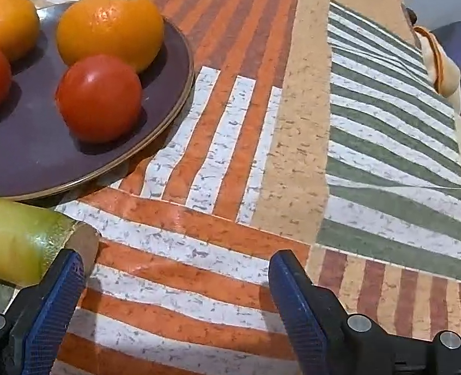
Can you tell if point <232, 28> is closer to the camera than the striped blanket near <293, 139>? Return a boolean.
False
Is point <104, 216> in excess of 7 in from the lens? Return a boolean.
False
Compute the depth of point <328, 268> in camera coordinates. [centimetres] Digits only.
15.8
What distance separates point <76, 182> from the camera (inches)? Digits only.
5.6
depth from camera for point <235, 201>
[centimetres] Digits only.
16.0
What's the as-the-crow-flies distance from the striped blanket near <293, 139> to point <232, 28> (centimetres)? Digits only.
12.2
